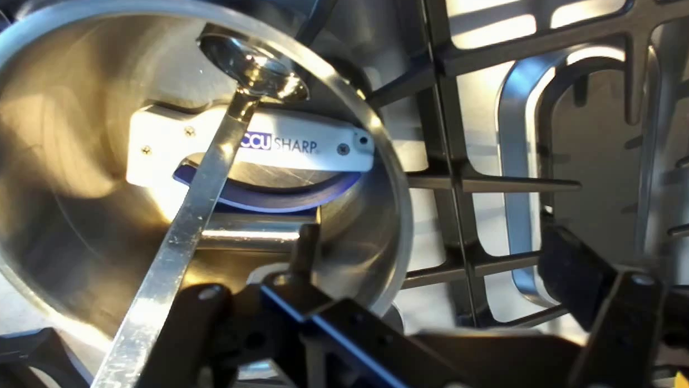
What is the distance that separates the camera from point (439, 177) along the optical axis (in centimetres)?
26.4

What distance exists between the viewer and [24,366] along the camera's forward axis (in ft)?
1.363

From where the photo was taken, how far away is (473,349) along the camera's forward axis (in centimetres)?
9.0

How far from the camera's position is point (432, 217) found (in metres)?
0.327

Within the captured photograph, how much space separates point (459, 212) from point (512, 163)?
72mm

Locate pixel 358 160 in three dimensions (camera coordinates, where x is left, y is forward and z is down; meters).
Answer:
(-0.008, 0.231, -0.019)

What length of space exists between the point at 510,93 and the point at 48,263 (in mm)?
306

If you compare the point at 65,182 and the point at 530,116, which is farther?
the point at 530,116

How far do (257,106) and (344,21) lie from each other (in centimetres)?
9.0

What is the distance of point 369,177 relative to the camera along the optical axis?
24.1 centimetres

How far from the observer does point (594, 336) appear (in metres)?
0.085

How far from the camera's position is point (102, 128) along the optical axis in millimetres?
224

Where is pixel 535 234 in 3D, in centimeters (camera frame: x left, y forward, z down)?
(-16.7, 35.5, 3.6)

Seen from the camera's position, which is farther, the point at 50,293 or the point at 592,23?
the point at 592,23

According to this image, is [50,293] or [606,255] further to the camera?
[606,255]

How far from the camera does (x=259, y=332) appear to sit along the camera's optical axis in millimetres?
114

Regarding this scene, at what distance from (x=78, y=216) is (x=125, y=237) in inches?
1.16

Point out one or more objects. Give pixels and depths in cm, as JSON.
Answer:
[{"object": "white sharpener", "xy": [303, 140], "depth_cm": 22.9}, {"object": "long-handled metal scoop", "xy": [186, 231], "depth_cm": 19.3}]
